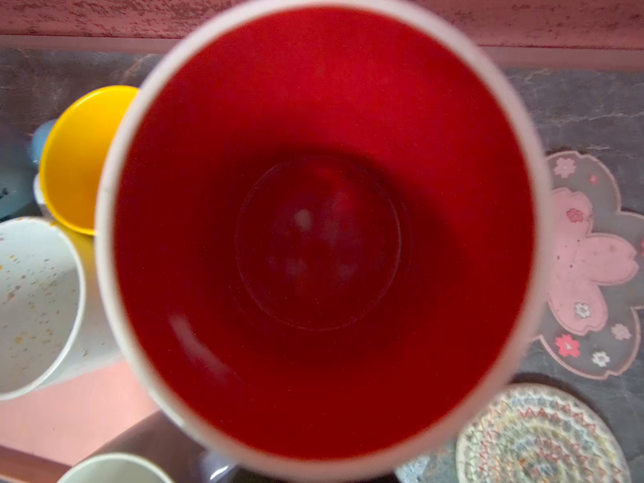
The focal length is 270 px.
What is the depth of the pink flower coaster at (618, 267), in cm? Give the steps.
Physical span ≈ 13.0 cm
Opposite edges: (606, 377), (617, 187)
Span in pixels = sqrt((617 - 606)^2 + (377 - 187)^2) = 190 px
Depth = focal length * physical span / span in pixels = 270 * 13.0 / 190 = 18.5 cm
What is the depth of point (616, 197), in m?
0.20
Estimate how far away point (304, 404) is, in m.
0.06
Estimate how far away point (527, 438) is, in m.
0.19
